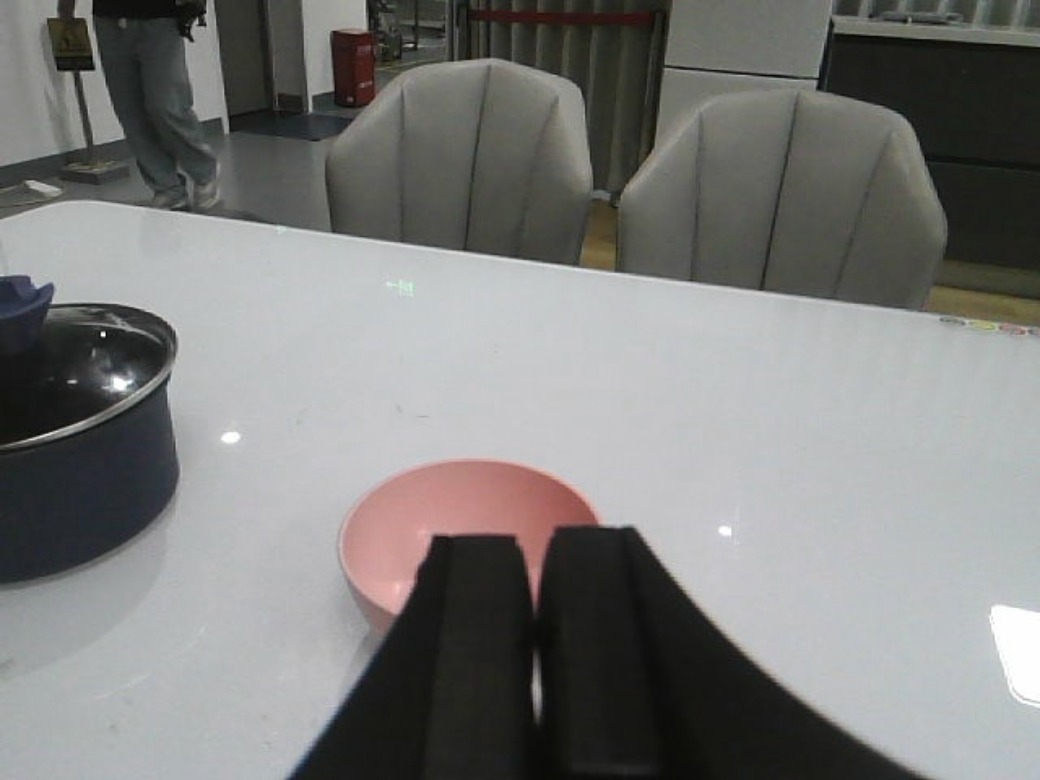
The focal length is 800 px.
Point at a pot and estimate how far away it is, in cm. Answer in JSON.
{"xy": [88, 450], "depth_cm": 42.2}
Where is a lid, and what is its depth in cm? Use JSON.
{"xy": [82, 364], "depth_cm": 46.8}
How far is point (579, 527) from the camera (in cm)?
11.1
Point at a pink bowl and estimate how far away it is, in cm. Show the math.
Location: (452, 496)
Opposite edges: (343, 565), (585, 500)
Size in pixels = √((585 - 343)² + (565 - 500)²) = 251 px
Physical size ≈ 13.0 cm
Depth = focal length · physical size / size in pixels = 800 · 13.0 / 251 = 41.4 cm
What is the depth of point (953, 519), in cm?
53.1
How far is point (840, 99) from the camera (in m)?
1.26
